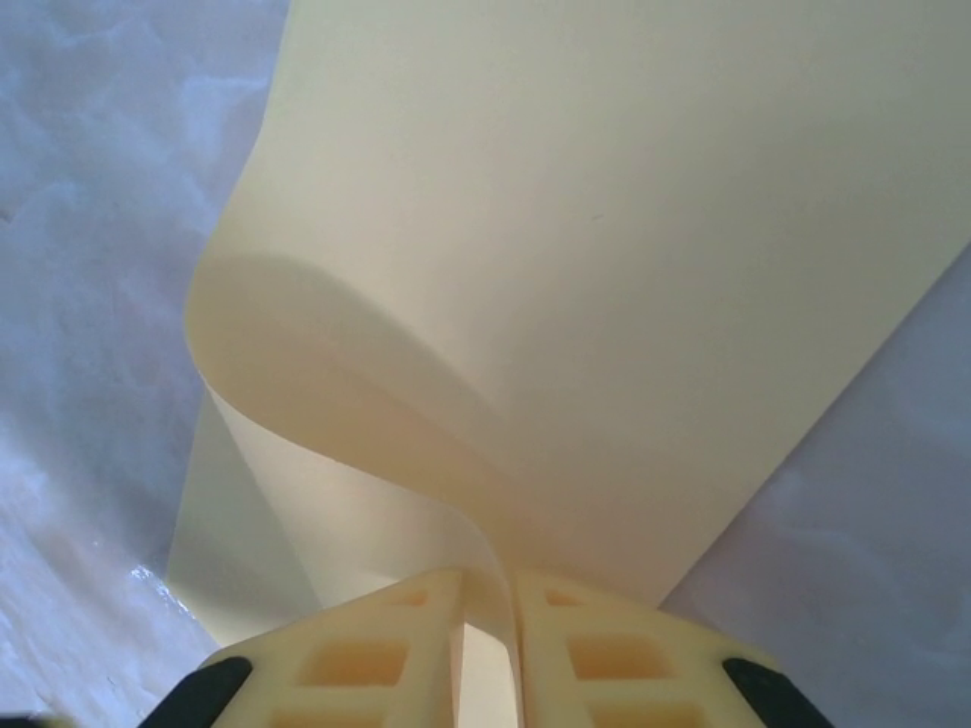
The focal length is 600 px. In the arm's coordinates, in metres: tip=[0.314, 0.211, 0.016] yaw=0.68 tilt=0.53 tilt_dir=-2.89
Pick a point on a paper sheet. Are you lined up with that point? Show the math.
Paper sheet: at (548, 266)
Going straight down, the gripper lands at: (494, 590)
Offset right in the image ≈ 0.007 m
Offset up in the image ≈ 0.051 m
Image right, in the arm's axes = (cos(yaw), sin(yaw)) = (cos(0.68), sin(0.68)) = (0.778, 0.629)
Image up, in the arm's axes = (-sin(yaw), cos(yaw)) = (-0.629, 0.778)
Move = offset right × image right + offset up × image up = 0.007 × (0.778, 0.629) + 0.051 × (-0.629, 0.778) = (-0.027, 0.044) m
Target = tip + move = (0.314, 0.211) + (-0.027, 0.044) = (0.287, 0.255) m
Distance to move = √((-0.027)² + 0.044²) = 0.052 m
Lined up (within 0.02 m)? 0.052 ≥ 0.02, so no
